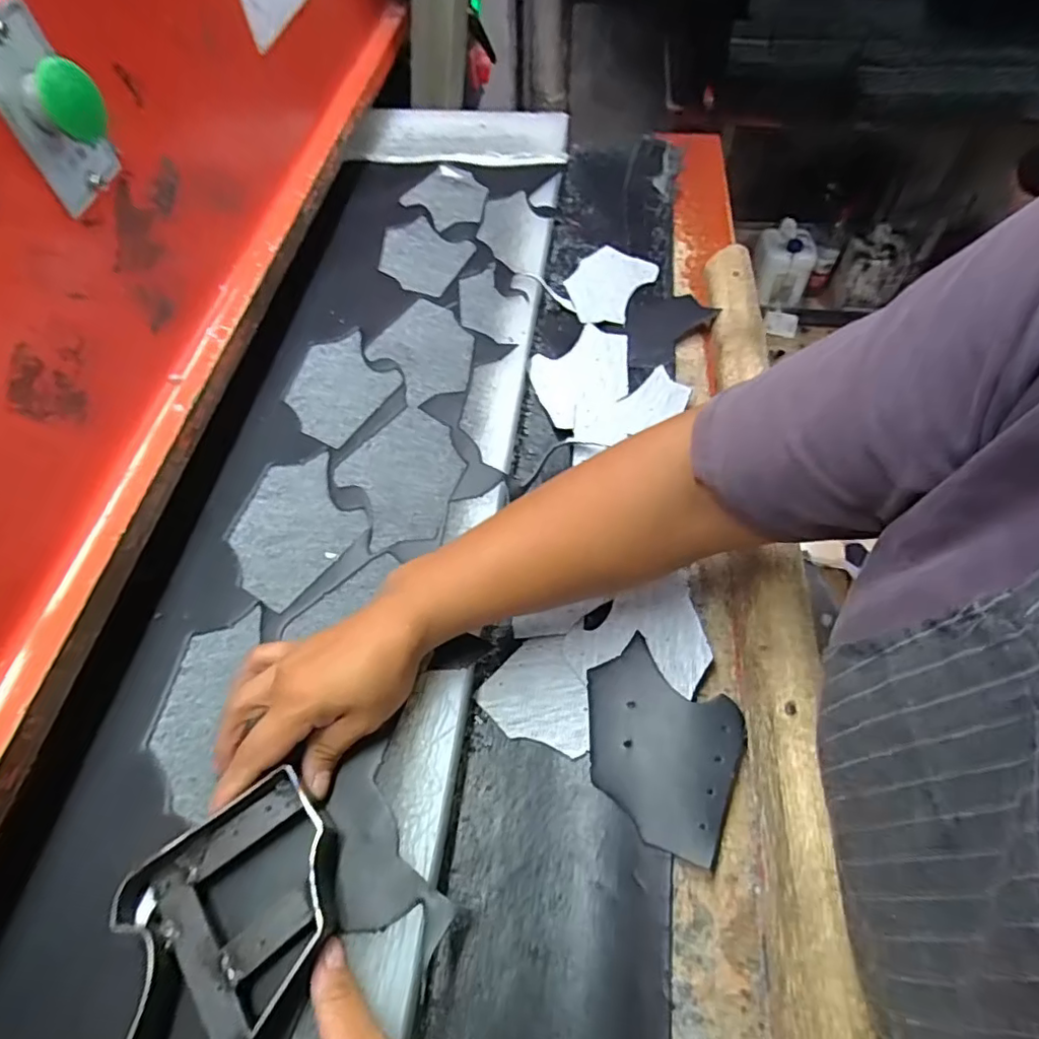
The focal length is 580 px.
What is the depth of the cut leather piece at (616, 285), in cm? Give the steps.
Edge pixels: (630, 256), (581, 322)
Physical size ~ 9.3 cm
Apparent size = sqrt((630 - 581)**2 + (322 - 256)**2) = 82 px
Depth = focal length * physical size / apparent size = 580 * 9.3 / 82 = 65.8 cm
